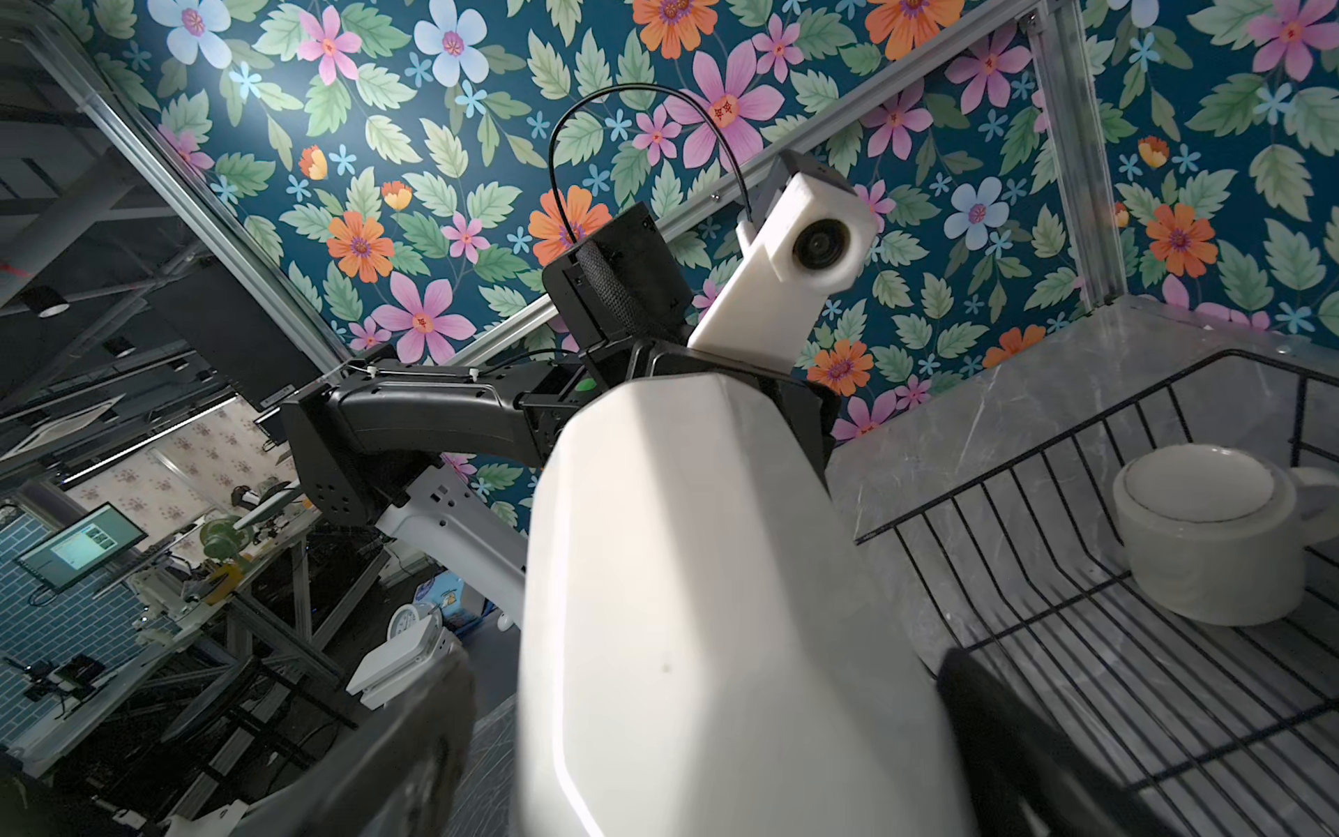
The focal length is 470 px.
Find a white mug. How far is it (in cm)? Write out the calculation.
Position in the image: (1215, 530)
Opposite edges: (1201, 620), (1239, 450)
Size in the image = √((1239 - 1201)² + (620 - 450)²) = 174 px
Actual size ≈ 10.9 cm
Depth = focal length · actual size / size in the image = 470 · 10.9 / 174 = 29.4 cm
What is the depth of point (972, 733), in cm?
7.8
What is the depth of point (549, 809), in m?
0.069
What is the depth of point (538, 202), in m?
0.650
